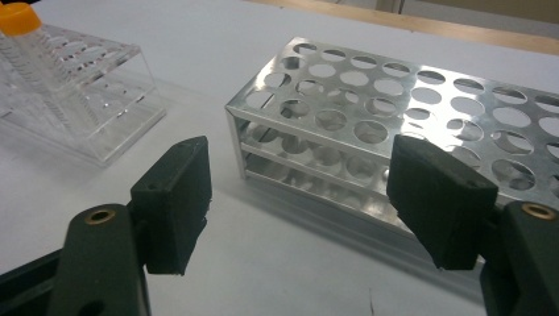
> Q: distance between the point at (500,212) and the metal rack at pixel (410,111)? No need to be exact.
About 11 cm.
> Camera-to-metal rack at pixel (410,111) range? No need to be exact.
About 17 cm.
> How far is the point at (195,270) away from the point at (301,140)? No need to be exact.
About 11 cm.
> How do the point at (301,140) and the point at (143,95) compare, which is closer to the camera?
The point at (301,140).
